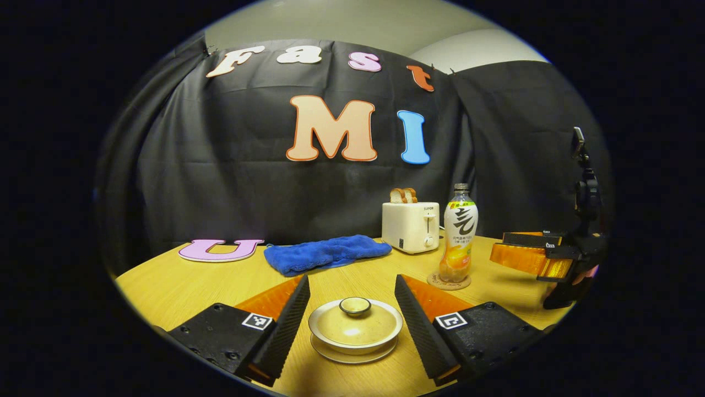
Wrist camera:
* **camera proximity the white toaster seen at 411,225 vs the blue cloth seen at 325,252:** the blue cloth
* **the point at 301,71 distance from viewpoint:** 61.8 centimetres
* **distance from camera to the point at 331,160:** 69.1 centimetres
